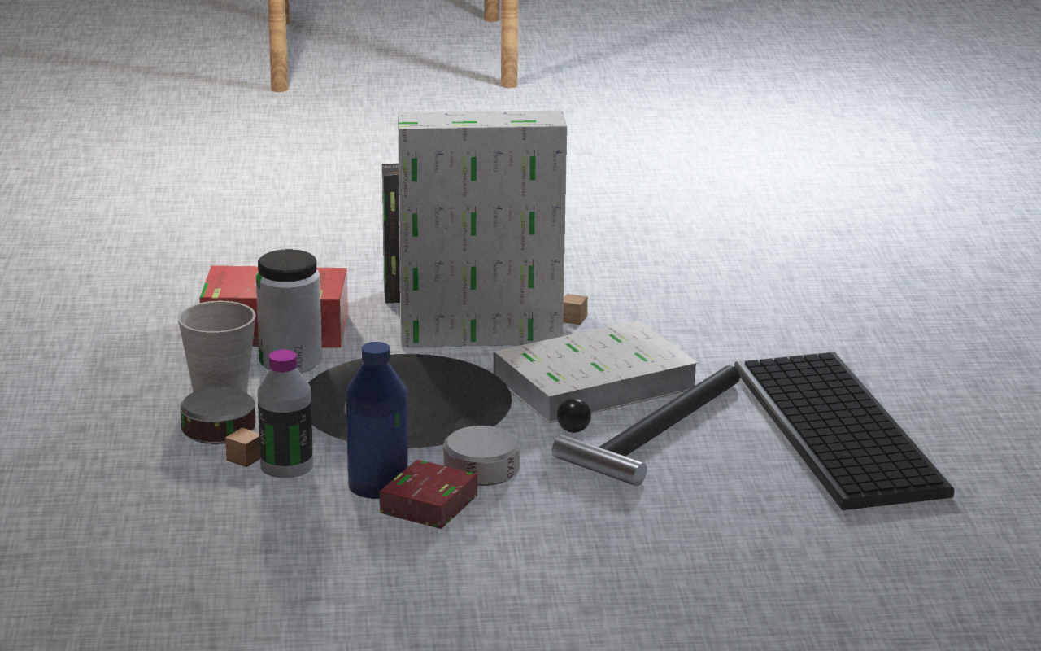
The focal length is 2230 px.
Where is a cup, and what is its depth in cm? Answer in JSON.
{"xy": [218, 343], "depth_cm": 257.7}
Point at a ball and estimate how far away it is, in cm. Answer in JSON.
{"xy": [573, 415], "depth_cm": 254.0}
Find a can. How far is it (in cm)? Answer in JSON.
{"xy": [216, 413], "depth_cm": 252.0}
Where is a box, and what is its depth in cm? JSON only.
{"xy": [429, 494], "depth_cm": 236.9}
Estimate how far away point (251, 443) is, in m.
2.476
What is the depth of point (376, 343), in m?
2.386
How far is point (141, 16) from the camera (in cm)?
405.1
